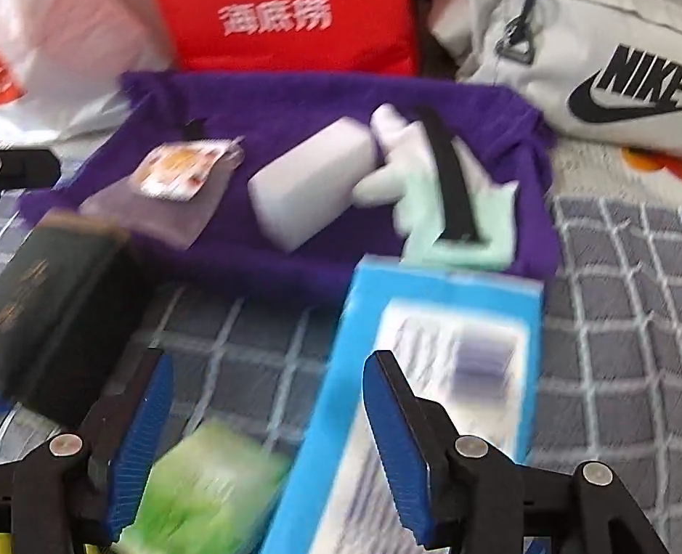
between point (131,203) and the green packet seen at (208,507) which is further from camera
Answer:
point (131,203)
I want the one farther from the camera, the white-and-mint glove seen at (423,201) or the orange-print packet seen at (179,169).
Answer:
the orange-print packet
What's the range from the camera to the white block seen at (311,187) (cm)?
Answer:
25.9 cm
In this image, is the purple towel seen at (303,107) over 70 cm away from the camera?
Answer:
nope
